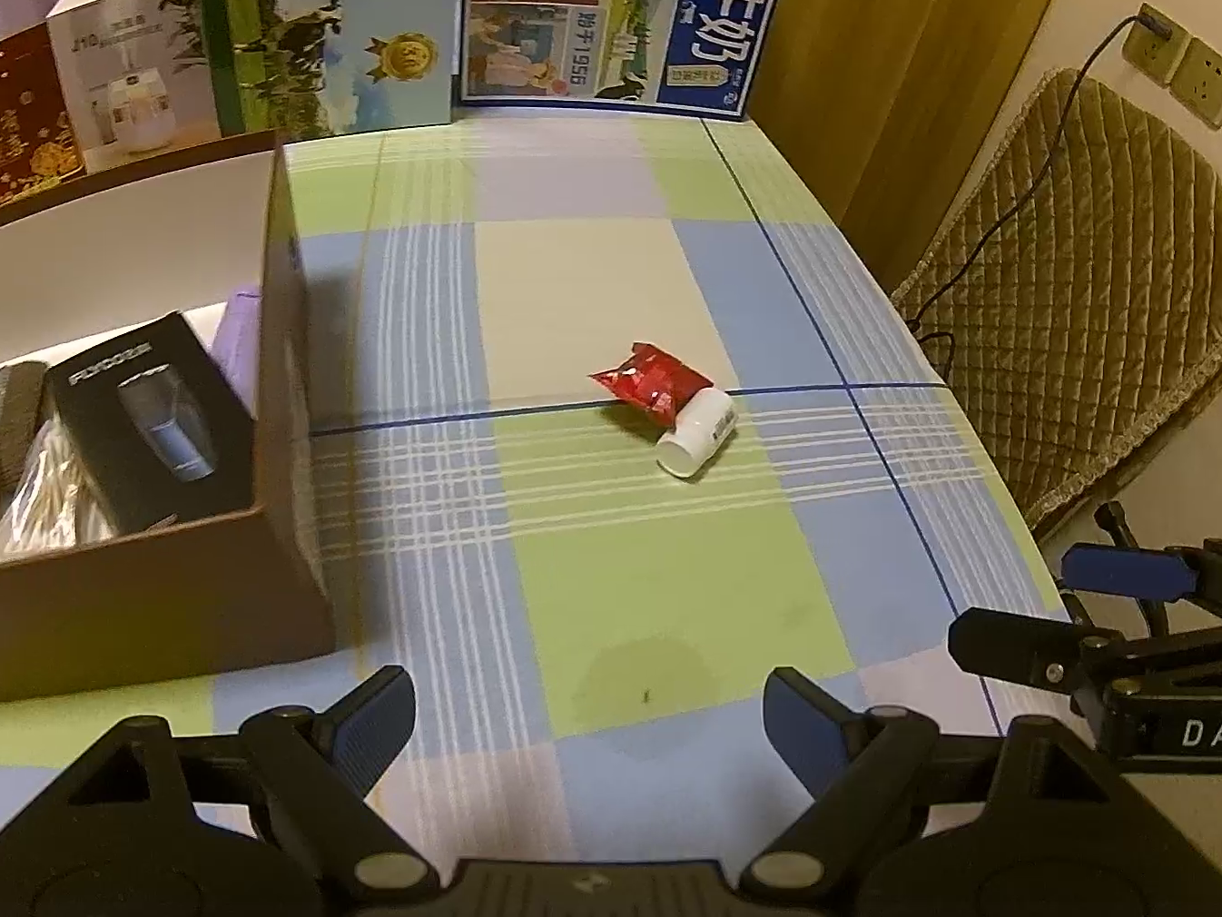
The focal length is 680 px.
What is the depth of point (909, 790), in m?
0.078
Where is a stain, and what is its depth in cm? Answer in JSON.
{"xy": [644, 690], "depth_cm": 28.7}
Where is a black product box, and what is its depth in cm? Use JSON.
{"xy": [152, 421], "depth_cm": 24.6}
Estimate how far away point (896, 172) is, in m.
0.796
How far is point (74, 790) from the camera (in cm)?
6.3
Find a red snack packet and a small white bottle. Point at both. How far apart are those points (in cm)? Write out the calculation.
Red snack packet: at (651, 375), depth ≈ 33.7 cm
Small white bottle: at (695, 434), depth ≈ 33.5 cm
Gap in the image plane ≈ 3.7 cm
Depth gap = 33.7 - 33.5 = 0.2 cm
Total distance = √(gap in the image plane² + depth gap²) = √(3.7² + 0.2²) = 3.7 cm
